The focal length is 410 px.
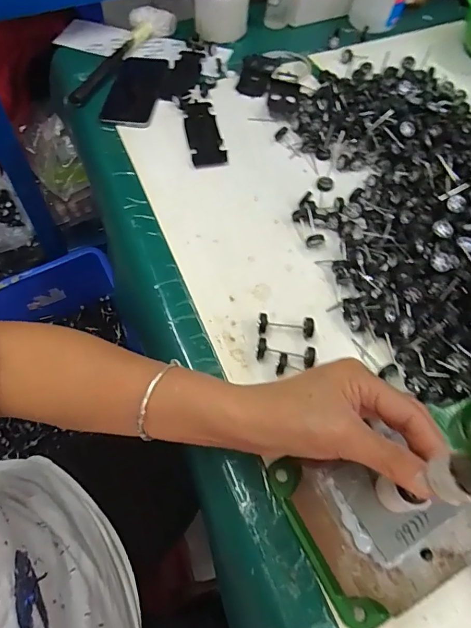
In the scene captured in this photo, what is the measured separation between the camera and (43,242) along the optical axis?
111.6 centimetres

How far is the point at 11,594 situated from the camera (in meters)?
0.24

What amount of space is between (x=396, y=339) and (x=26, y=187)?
2.886ft

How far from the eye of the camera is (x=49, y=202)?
0.94 metres

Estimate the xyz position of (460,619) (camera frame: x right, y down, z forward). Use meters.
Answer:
(0.153, 0.210, 0.339)

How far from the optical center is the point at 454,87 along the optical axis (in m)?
0.62

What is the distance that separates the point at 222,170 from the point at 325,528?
397 millimetres

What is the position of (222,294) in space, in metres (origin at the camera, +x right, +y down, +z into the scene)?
(-0.017, -0.024, 0.436)

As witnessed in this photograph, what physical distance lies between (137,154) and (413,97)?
37.6cm

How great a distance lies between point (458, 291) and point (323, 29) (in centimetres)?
57.0

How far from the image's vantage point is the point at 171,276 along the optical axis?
0.44 meters

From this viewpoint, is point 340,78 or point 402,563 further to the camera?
point 340,78

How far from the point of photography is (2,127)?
73.4 cm

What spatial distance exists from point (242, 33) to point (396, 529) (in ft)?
2.35

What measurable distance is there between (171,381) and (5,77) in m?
0.88

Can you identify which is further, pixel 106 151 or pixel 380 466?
pixel 106 151

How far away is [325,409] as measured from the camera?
276mm

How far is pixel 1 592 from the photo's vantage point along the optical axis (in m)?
0.23

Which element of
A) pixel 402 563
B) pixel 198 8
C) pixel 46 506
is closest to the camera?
pixel 402 563

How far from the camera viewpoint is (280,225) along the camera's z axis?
1.596 ft

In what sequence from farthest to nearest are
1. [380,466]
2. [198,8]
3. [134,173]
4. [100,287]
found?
1. [100,287]
2. [198,8]
3. [134,173]
4. [380,466]

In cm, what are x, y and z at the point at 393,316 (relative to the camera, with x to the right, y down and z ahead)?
(14.5, -0.2, 41.6)

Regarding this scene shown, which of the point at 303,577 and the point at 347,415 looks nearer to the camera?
the point at 347,415
